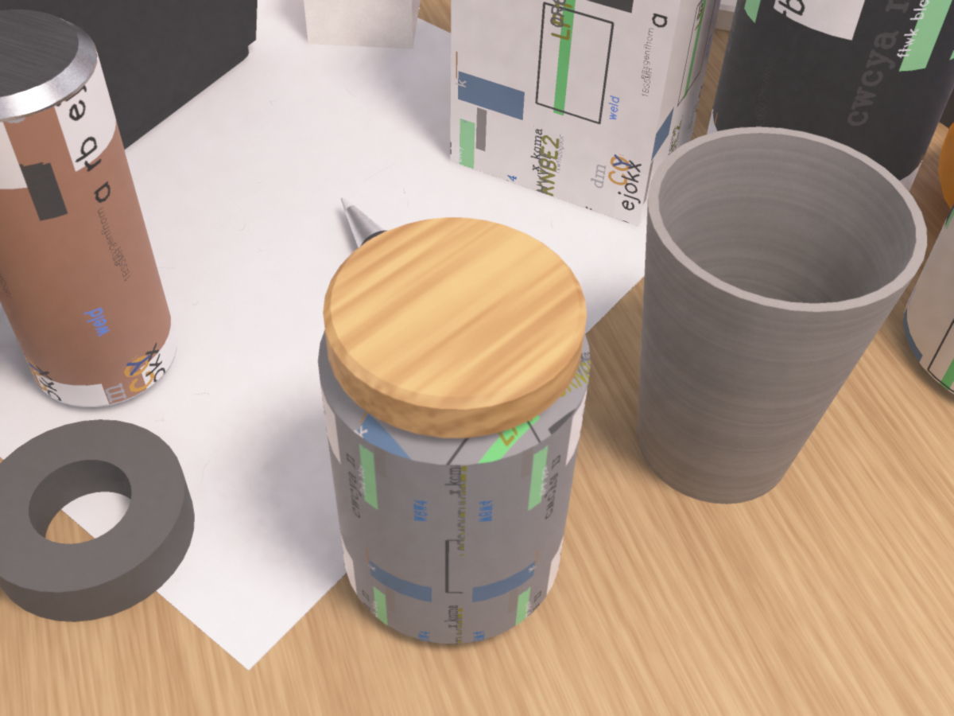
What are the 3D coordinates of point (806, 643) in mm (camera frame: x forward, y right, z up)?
(339, 104, -90)

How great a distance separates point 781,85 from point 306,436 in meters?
0.217

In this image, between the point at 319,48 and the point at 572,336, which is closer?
the point at 572,336

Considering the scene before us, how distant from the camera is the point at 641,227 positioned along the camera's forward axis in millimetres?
464

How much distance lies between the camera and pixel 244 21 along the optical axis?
1.697 feet

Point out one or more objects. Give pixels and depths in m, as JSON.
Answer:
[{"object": "jar", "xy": [453, 422], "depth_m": 0.250}, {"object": "cup", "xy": [745, 348], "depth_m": 0.300}]

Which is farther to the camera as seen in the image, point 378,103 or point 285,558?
point 378,103

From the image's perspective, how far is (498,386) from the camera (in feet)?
0.815

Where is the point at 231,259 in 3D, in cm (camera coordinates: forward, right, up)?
(44.5, -10.2, 4.1)

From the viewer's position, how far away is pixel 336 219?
1.519 ft

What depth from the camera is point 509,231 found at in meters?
0.283

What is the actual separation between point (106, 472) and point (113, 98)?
182mm

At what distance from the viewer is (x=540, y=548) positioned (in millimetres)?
307

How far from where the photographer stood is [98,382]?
378 mm

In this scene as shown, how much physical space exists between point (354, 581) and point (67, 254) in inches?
5.31

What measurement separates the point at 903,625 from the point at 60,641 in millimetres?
266

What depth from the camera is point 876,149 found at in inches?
15.98

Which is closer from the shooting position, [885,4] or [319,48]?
[885,4]
